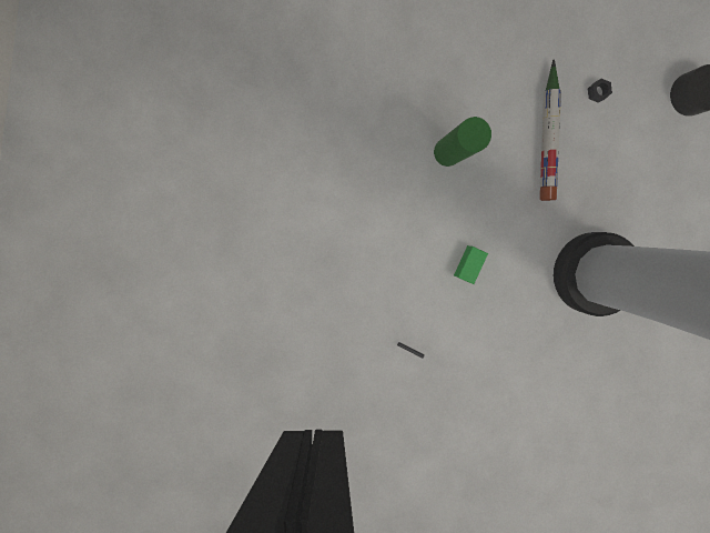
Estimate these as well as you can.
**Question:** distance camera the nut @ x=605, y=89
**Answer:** ~0.437 m

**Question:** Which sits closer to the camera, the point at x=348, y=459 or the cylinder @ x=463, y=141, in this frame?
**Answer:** The cylinder @ x=463, y=141

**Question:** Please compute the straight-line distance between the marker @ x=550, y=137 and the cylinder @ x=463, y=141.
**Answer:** ~0.131 m

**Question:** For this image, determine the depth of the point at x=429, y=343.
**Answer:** ~0.453 m

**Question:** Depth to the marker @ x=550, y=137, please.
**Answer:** ~0.427 m

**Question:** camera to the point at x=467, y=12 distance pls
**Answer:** ~0.426 m

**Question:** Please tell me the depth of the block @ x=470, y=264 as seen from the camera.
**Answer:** ~0.431 m

